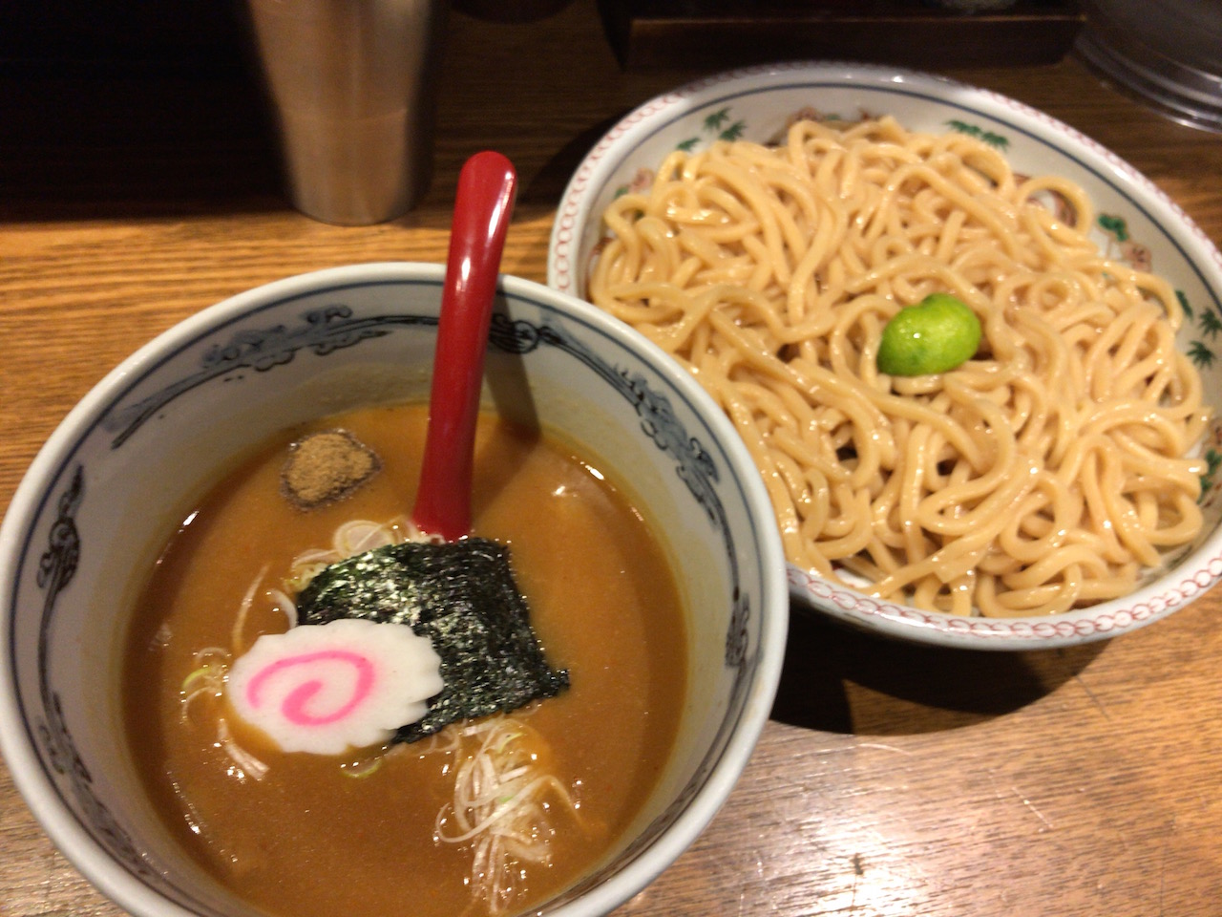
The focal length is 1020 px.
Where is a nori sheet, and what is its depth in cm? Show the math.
Pixel: (446, 616)
Endpoints: (341, 560), (561, 690)
Size in pixels = √((561 − 341)² + (690 − 560)²) = 256 px
Actual size ≈ 6.0 cm
Depth = focal length × actual size / size in pixels = 1020 × 6.0 / 256 = 23.9 cm
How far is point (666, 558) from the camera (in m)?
0.254
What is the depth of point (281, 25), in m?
0.290
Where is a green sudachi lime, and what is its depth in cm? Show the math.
Pixel: (929, 337)
Endpoints: (878, 358), (977, 318)
Size in pixels = √((977 − 878)² + (358 − 318)²) = 107 px
Actual size ≈ 3.5 cm
Depth = focal length × actual size / size in pixels = 1020 × 3.5 / 107 = 33.4 cm
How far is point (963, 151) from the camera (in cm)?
40.3
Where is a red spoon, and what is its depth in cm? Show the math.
Pixel: (463, 341)
Endpoints: (437, 532), (489, 151)
Size in pixels = √((489 − 437)² + (532 − 151)²) = 385 px
Actual size ≈ 8.7 cm
Depth = focal length × actual size / size in pixels = 1020 × 8.7 / 385 = 23.0 cm
